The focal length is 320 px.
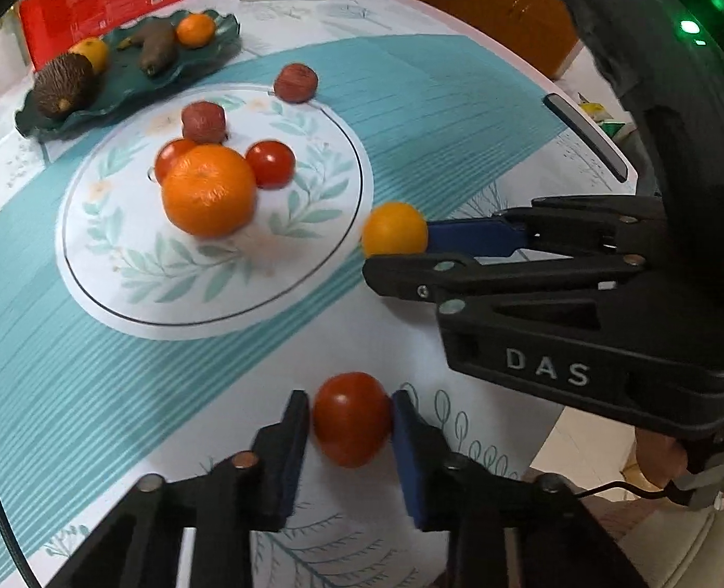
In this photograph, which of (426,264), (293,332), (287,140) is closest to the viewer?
(426,264)

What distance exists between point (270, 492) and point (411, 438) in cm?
4.5

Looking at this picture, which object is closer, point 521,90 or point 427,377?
point 427,377

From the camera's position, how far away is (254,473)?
70mm

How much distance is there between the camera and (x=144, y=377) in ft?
0.374

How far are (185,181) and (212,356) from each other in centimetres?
7.8

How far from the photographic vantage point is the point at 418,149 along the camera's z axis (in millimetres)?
209

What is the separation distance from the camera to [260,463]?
7.3 centimetres

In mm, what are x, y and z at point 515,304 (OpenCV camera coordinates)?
(35, 2, 67)

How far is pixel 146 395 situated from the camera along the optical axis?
11.1 cm

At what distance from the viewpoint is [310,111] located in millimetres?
202

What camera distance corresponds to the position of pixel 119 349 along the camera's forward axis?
0.115 m

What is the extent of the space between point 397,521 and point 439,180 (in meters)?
0.199

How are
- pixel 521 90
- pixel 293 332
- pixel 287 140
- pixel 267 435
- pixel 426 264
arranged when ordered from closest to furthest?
pixel 267 435 < pixel 426 264 < pixel 293 332 < pixel 287 140 < pixel 521 90

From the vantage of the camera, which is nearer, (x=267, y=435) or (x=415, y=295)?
(x=267, y=435)

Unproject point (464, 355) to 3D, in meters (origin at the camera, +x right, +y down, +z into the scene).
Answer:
(0.024, 0.014, 0.071)

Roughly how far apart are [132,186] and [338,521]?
0.691 ft

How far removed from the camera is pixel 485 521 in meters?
0.052

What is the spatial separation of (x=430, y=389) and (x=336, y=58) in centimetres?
29.7

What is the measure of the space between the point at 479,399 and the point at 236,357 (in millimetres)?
117

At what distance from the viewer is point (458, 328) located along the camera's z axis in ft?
0.231

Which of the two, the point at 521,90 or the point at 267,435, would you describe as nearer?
the point at 267,435

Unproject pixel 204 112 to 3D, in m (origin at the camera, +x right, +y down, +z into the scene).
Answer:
(-0.089, -0.109, 0.148)
